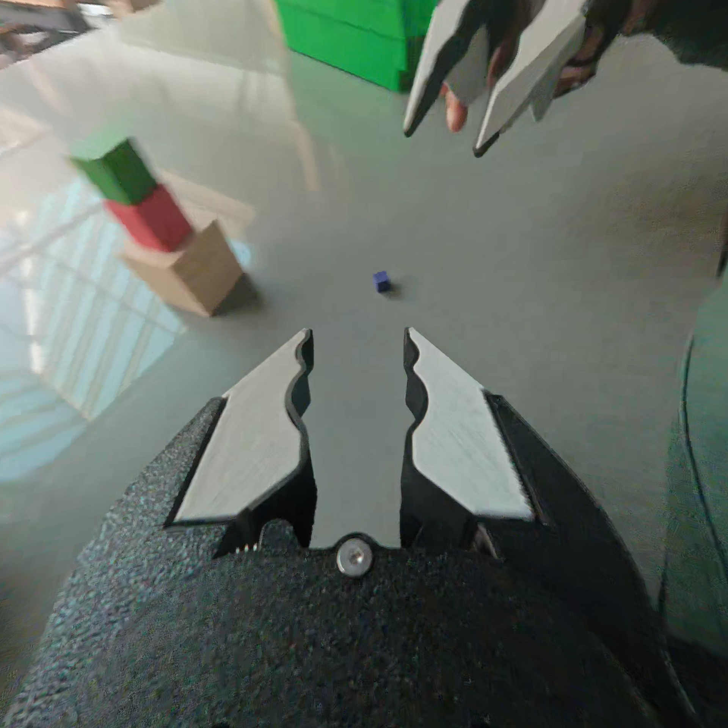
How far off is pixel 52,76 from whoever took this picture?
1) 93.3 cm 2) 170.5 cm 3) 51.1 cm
3)
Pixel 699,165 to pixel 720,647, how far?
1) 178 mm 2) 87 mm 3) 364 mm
3)
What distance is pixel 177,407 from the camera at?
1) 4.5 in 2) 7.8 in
2)
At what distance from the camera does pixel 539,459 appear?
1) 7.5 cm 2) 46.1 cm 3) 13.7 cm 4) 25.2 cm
1)
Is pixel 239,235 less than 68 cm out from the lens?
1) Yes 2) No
1)
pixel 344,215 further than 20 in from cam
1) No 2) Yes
1)
